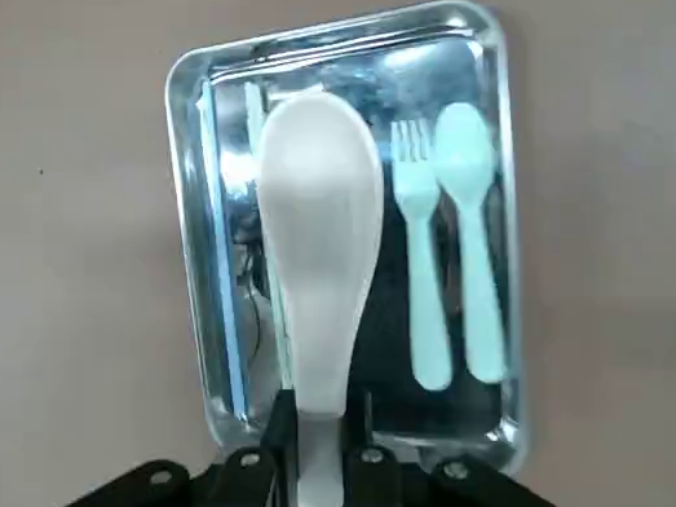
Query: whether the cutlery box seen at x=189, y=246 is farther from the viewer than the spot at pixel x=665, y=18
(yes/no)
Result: yes
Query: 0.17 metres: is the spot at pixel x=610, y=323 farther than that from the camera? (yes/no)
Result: yes
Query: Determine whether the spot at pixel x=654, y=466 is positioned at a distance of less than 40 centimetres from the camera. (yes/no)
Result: yes
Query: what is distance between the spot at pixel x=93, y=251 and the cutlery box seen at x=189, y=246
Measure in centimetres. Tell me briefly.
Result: Straight-line distance, the spot at pixel x=93, y=251 to the cutlery box seen at x=189, y=246: 10.4 centimetres.
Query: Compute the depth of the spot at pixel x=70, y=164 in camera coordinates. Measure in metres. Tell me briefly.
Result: Along the camera's viewing axis, the spot at pixel x=70, y=164 is 0.376 metres out.
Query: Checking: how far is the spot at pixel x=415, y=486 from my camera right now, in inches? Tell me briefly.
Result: Seen from the camera, the spot at pixel x=415, y=486 lies at a depth of 4.2 inches.
